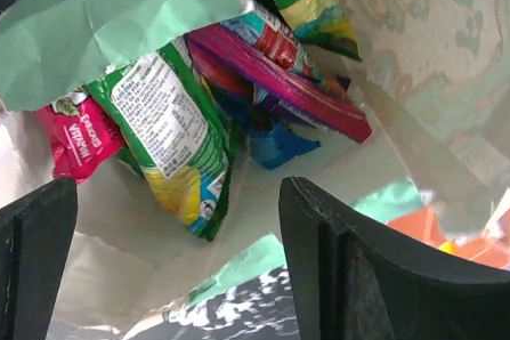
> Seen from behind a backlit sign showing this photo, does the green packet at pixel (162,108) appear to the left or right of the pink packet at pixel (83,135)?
Left
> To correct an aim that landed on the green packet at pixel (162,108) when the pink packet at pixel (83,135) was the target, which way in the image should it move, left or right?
Left
